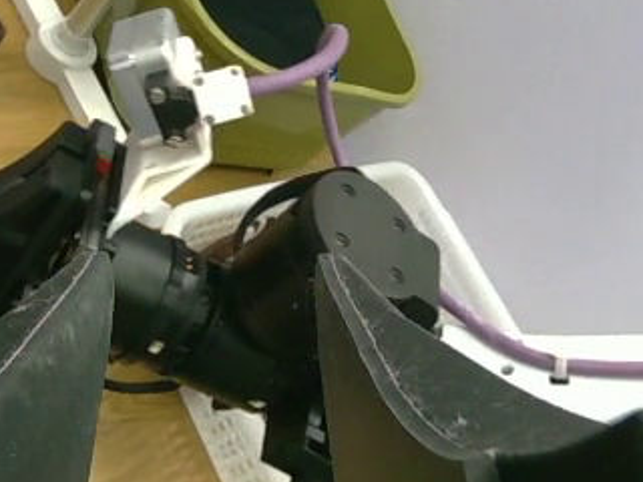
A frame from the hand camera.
Please tell me the depth of the spot at pixel [479, 374] as seen from the camera. Use millimeters. Digits only.
Answer:
95
How far is it from the spot at pixel [53, 306] over to the spot at pixel [461, 5] in millimeters? Digits only.
Answer:
773
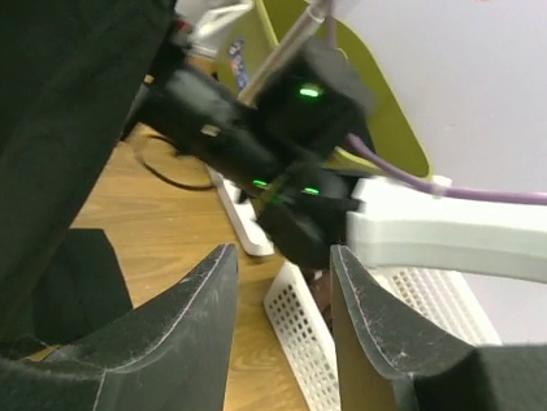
Please tell me the depth of the spot at pixel [91, 367] as seen from the camera. Use millimeters. Digits only.
Answer:
68
How far is it from the spot at pixel [365, 223] over to the spot at pixel [543, 410] in millimeters? Digits only.
Answer:
332
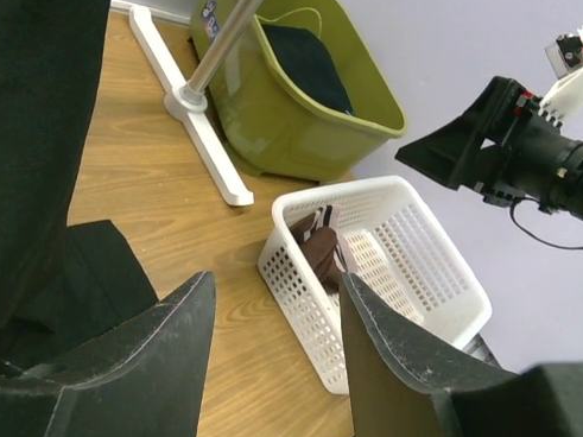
Please tell me the depth of the spot at pixel [7, 211] as seen from the camera. Use millimeters. Digits only.
Answer:
210
How far is it from the spot at pixel [8, 350] over to the spot at pixel [436, 126] in millimeters? Digits only.
Answer:
717
